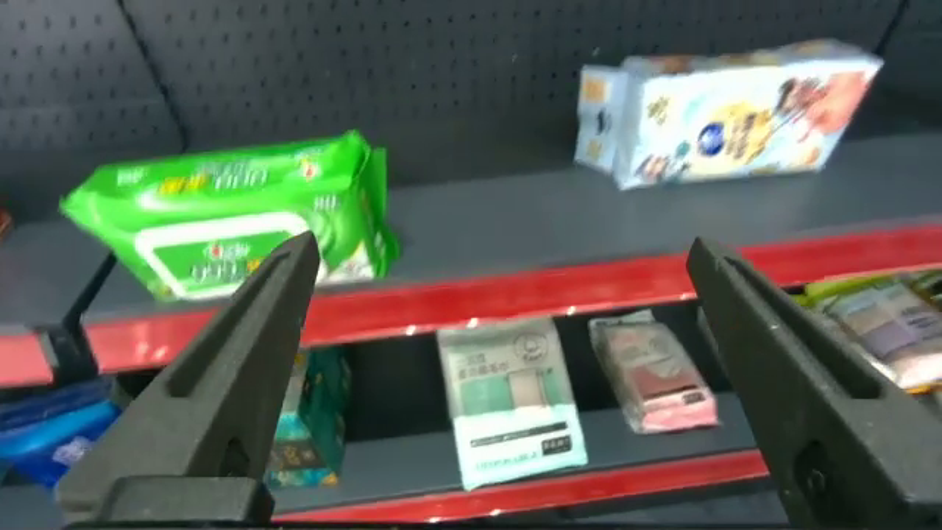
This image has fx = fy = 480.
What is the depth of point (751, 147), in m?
0.443
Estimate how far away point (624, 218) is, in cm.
43.8
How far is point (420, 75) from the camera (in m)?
0.609
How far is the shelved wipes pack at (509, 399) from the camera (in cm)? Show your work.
Actual span ~ 17.4 cm
Edge pixels: (451, 410), (569, 389)
Span in pixels = sqrt((569 - 451)**2 + (410 - 389)**2) = 120 px
Depth = focal length * actual span / span in pixels = 480 * 17.4 / 120 = 69.6 cm
